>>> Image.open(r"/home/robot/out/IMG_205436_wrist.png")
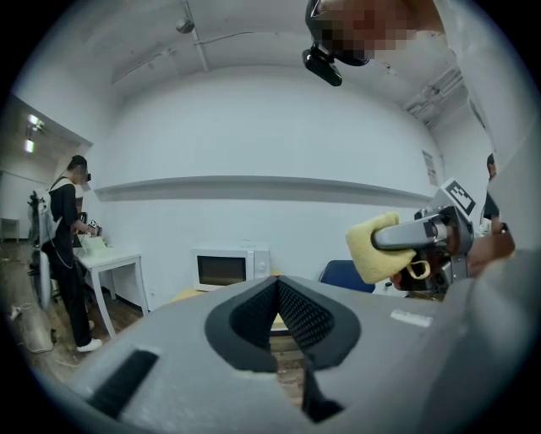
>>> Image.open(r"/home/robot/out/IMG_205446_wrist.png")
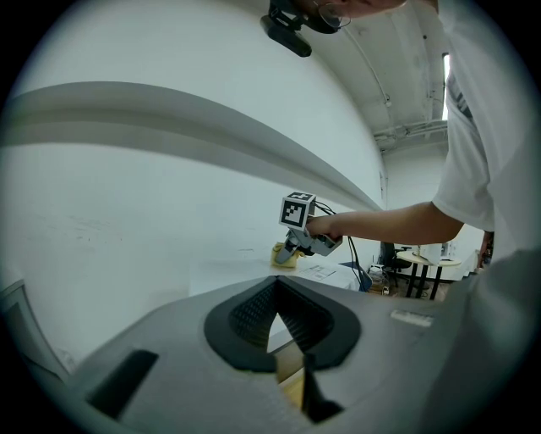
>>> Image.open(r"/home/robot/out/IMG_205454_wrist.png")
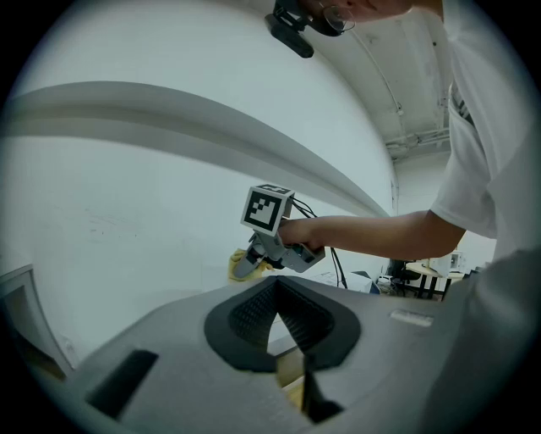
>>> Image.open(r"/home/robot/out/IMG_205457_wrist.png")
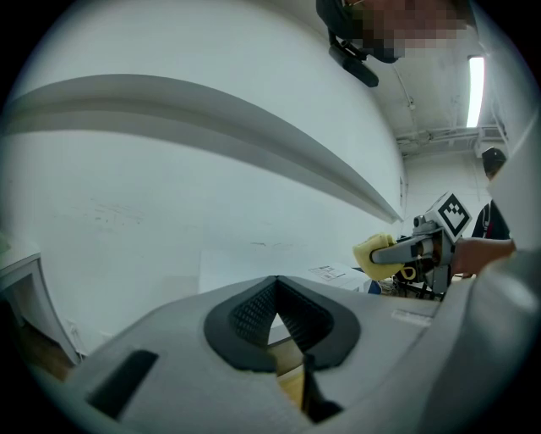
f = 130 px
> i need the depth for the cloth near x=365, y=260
18.6cm
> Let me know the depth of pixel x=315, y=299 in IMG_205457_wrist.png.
6.9cm
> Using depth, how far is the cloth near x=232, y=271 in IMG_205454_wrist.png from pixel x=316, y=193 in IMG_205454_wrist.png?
70.8cm
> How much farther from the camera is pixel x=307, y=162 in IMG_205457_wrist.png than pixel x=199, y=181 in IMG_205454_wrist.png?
24.6cm
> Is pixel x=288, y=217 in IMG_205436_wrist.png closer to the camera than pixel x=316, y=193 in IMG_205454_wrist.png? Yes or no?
no
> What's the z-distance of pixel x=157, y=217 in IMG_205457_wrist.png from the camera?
37.5cm
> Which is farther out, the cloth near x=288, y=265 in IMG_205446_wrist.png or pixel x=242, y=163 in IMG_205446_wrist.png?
pixel x=242, y=163 in IMG_205446_wrist.png
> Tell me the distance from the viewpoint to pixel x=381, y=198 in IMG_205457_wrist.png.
105.4cm
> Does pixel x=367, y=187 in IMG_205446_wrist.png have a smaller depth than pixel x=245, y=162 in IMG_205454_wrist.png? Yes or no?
no
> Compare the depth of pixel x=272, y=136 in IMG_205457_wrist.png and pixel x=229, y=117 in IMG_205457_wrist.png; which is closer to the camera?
pixel x=229, y=117 in IMG_205457_wrist.png
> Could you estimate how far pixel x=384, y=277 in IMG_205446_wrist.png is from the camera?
147.5cm
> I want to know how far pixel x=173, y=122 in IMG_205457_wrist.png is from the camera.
36.1cm
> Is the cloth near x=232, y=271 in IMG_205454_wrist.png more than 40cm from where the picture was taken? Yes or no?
no
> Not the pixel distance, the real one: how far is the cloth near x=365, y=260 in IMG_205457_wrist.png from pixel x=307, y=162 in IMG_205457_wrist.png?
63.5cm
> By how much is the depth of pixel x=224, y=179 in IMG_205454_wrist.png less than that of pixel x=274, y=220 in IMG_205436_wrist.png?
60.3cm
